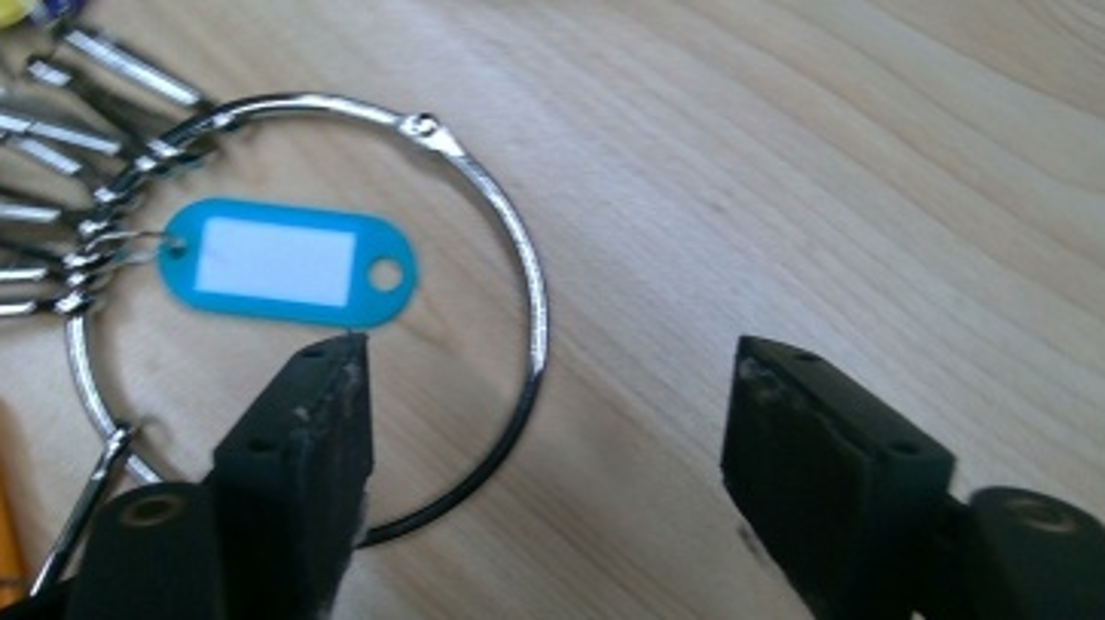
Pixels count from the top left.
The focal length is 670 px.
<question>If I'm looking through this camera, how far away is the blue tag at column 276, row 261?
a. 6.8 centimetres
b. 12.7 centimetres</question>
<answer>b</answer>
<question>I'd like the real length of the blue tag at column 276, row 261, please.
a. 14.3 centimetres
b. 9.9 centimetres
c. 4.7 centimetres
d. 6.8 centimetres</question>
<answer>c</answer>
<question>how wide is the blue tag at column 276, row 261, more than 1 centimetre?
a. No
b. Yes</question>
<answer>b</answer>
